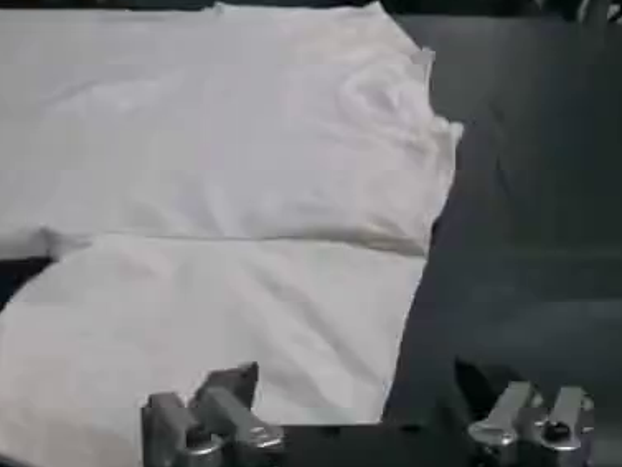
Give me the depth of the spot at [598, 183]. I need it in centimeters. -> Depth: 36.1 cm.
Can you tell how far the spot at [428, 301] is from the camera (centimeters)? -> Somewhere near 27.8 cm.
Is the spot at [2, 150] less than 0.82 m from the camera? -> yes
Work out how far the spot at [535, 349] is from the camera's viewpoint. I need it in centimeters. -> 25.1 cm, roughly.
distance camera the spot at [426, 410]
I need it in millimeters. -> 226 mm.
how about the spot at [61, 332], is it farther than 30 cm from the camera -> no
